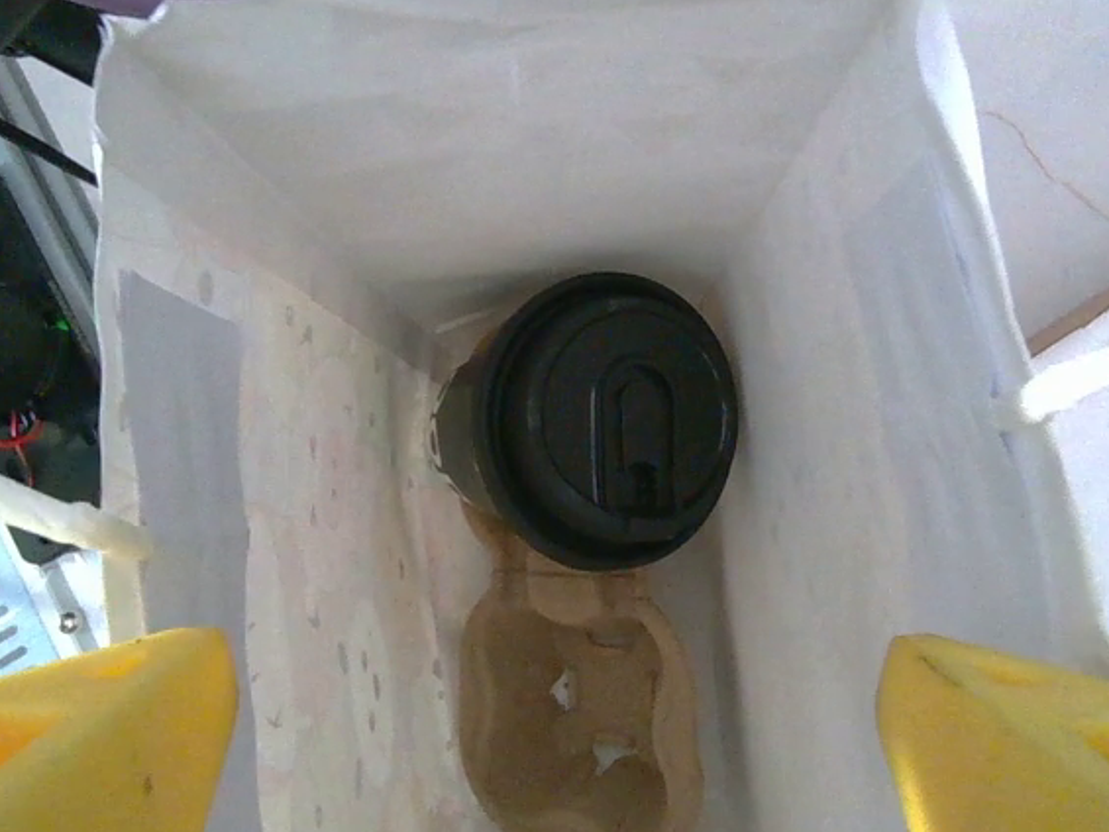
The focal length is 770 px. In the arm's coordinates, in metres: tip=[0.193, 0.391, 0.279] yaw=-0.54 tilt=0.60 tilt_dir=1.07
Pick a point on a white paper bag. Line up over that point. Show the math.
White paper bag: pixel (511, 120)
Spot straight below the gripper: (566, 569)
Error right in the image ≈ -0.009 m
Error up in the image ≈ 0.087 m
Image right, in the arm's axes = (cos(yaw), sin(yaw)) = (cos(-0.54), sin(-0.54)) = (0.858, -0.514)
Image up, in the arm's axes = (-sin(yaw), cos(yaw)) = (0.514, 0.858)
Move = error right × image right + error up × image up = -0.009 × (0.858, -0.514) + 0.087 × (0.514, 0.858) = (0.037, 0.079) m
New position = tip + move = (0.193, 0.391) + (0.037, 0.079) = (0.230, 0.470) m
Length of the move = √(0.037² + 0.079²) = 0.087 m
Lined up already (within 0.02 m)? 0.087 ≥ 0.02, so no
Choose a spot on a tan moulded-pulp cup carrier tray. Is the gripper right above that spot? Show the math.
Tan moulded-pulp cup carrier tray: pixel (580, 756)
Spot straight below the gripper: (566, 569)
Error right in the image ≈ 0.006 m
Error up in the image ≈ -0.088 m
Image right, in the arm's axes = (cos(yaw), sin(yaw)) = (cos(-0.54), sin(-0.54)) = (0.858, -0.514)
Image up, in the arm's axes = (-sin(yaw), cos(yaw)) = (0.514, 0.858)
Move = error right × image right + error up × image up = 0.006 × (0.858, -0.514) + (-0.088) × (0.514, 0.858) = (-0.040, -0.079) m
New position = tip + move = (0.193, 0.391) + (-0.040, -0.079) = (0.153, 0.312) m
Length of the move = √((-0.040)² + (-0.079)²) = 0.089 m
Lined up (within 0.02 m)? 0.089 ≥ 0.02, so no
